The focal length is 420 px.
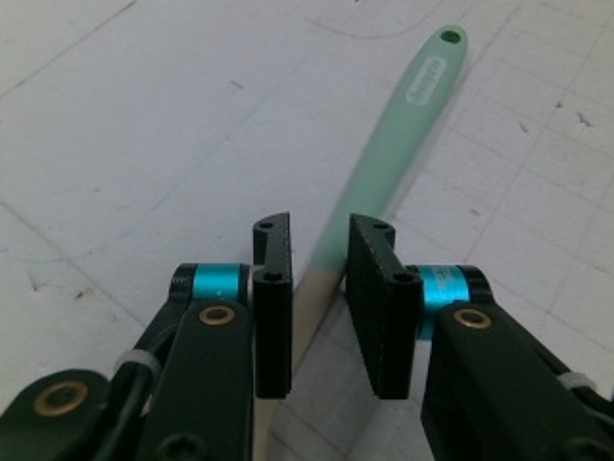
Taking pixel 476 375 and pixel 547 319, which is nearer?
pixel 476 375

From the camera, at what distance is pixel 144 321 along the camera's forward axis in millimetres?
106

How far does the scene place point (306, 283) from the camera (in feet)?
0.32

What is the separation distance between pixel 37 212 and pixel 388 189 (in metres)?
0.11

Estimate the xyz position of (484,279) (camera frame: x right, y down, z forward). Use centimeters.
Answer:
(3.3, 0.9, 8.0)

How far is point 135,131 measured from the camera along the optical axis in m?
0.14

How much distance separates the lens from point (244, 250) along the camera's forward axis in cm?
11.7

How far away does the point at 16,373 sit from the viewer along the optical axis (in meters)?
0.10

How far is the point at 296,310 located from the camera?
106 millimetres

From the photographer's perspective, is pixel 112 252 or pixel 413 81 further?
pixel 413 81

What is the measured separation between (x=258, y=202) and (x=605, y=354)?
99 mm

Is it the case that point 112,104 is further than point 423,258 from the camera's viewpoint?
Yes

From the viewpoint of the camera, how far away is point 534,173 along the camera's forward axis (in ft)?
0.44

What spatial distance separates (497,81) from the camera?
151 millimetres

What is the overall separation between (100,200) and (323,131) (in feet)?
0.24

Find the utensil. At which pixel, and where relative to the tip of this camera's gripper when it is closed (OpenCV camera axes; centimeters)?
(392,152), offset (2.4, -3.2, 1.9)

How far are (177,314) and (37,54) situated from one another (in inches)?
5.38

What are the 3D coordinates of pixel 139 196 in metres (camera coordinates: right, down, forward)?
(-0.051, -0.010, 0.124)
